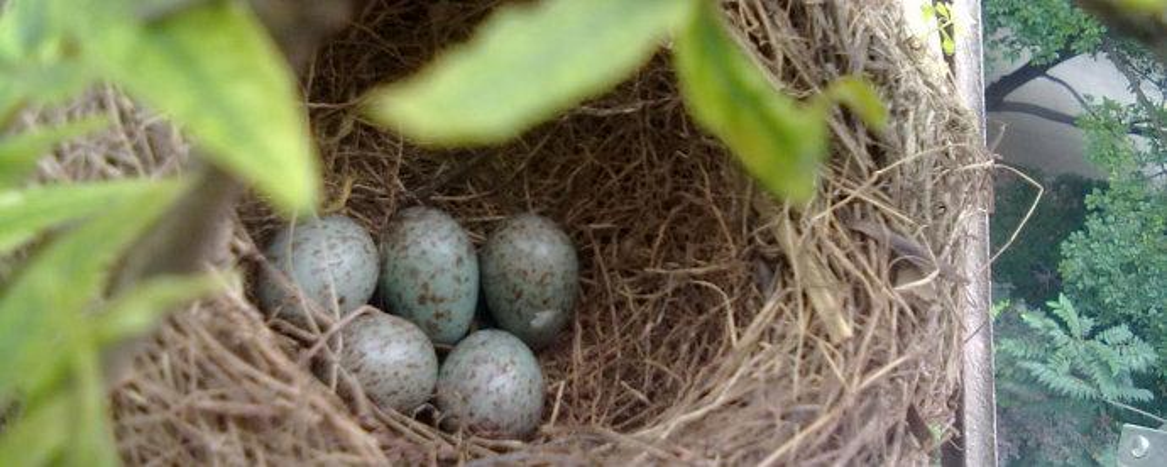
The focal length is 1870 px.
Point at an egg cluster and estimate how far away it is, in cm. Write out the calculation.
Location: (433, 308)
Opposite edges: (271, 261), (552, 339)
Size in the image = sqrt((552 - 271)^2 + (339 - 261)^2) = 292 px
Actual size: about 5.8 cm
Distance from the camera = focal length * actual size / size in the image = 1870 * 5.8 / 292 = 37.1 cm
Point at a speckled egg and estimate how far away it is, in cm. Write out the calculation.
Location: (430, 273)
Opposite edges: (410, 208), (452, 342)
Size in the image = sqrt((452 - 410)^2 + (342 - 208)^2) = 140 px
Actual size: about 2.9 cm
Distance from the camera = focal length * actual size / size in the image = 1870 * 2.9 / 140 = 38.7 cm
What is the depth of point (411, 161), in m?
0.406
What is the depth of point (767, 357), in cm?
34.0
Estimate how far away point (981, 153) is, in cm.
37.7
